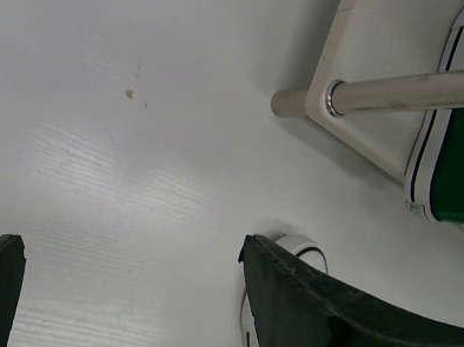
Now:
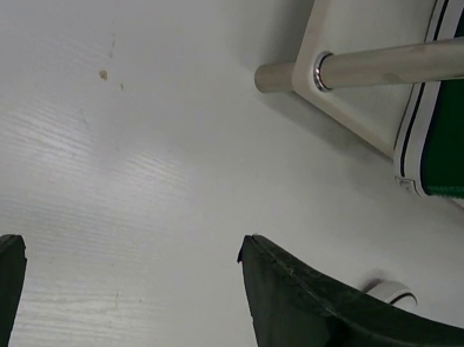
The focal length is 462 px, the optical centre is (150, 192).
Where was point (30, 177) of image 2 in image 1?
[58, 183]
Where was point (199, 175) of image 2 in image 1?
[215, 191]
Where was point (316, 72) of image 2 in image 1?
[328, 98]
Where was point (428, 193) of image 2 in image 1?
[437, 218]
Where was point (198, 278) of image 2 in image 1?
[210, 289]
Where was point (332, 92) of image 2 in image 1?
[344, 118]
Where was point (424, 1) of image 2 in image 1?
[436, 36]
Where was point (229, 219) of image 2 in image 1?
[242, 235]
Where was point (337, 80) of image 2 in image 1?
[347, 106]
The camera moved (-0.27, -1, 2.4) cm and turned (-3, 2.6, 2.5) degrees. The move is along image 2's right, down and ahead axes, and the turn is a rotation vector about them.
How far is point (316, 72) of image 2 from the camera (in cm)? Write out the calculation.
Match in image 1: (328, 98)
Lens distortion: small
With the camera's turn undone = (328, 98) rotated by (3, -2.6, -2.5) degrees = (302, 67)
Shift in x = 302 - 316 = -14 px
Pixels from centre = 302 - 150 = 152 px
Depth = (focal length · move right - pixels from centre · move ahead) / shift = (462 · (-0.27) - 152 · 2.4) / (-14) = (-124.74 - 364.8) / (-14) = -489.54 / (-14) = 35.0 cm
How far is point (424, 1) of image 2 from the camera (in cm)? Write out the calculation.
Match in image 1: (436, 36)
Lens distortion: small
With the camera's turn undone = (436, 36) rotated by (3, -2.6, -2.5) degrees = (406, 1)
Shift in x = 406 - 424 = -18 px
Pixels from centre = 406 - 150 = 256 px
Depth = (focal length · move right - pixels from centre · move ahead) / shift = (462 · (-0.27) - 256 · 2.4) / (-18) = (-124.74 - 614.4) / (-18) = -739.14 / (-18) = 41.1 cm
